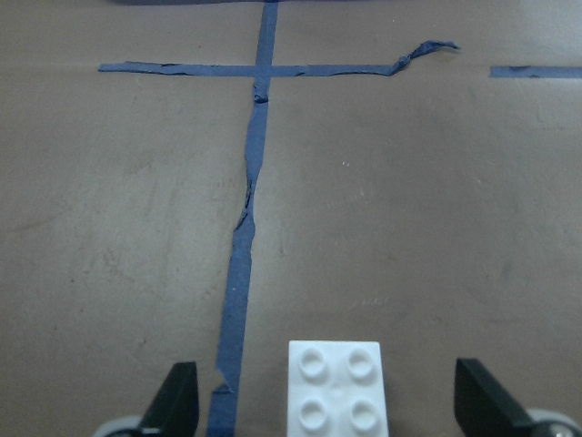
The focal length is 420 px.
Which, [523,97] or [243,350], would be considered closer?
[243,350]

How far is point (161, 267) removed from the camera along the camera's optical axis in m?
0.186

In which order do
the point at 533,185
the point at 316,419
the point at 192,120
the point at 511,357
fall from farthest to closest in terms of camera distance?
the point at 192,120, the point at 533,185, the point at 511,357, the point at 316,419

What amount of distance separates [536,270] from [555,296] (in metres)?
0.012

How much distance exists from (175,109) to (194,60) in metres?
0.044

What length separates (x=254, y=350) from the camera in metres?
0.165

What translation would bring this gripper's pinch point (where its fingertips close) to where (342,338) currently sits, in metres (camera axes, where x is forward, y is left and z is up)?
(0.007, -0.007, 0.012)

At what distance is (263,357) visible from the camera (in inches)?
6.44

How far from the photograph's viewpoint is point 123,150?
22.4 cm

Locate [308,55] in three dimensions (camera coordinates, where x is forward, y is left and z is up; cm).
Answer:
(26.3, -0.8, 10.0)

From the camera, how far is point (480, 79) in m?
0.246

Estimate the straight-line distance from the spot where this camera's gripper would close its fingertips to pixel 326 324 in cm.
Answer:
1.9

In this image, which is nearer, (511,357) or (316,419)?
(316,419)

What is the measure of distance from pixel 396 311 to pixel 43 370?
0.465 ft

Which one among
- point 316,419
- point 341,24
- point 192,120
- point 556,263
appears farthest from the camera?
point 341,24

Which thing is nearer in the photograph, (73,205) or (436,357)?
(436,357)

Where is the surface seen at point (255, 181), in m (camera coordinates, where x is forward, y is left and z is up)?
(0.210, 0.020, 0.017)

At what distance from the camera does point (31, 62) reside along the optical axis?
0.268m

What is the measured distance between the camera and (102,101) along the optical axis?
246 mm

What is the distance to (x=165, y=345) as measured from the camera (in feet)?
0.548

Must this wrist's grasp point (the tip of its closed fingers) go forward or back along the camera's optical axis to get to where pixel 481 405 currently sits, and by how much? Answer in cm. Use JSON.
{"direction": "back", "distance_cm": 3.4}

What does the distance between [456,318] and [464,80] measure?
14.7 centimetres

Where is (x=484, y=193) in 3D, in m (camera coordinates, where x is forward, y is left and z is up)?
(0.202, -0.090, 0.011)

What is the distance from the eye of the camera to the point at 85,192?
0.688 ft

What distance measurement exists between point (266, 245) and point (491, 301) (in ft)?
0.321

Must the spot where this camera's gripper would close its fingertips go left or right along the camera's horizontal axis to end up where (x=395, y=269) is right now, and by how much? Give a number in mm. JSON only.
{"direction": "right", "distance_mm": 32}

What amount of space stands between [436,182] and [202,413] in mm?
146
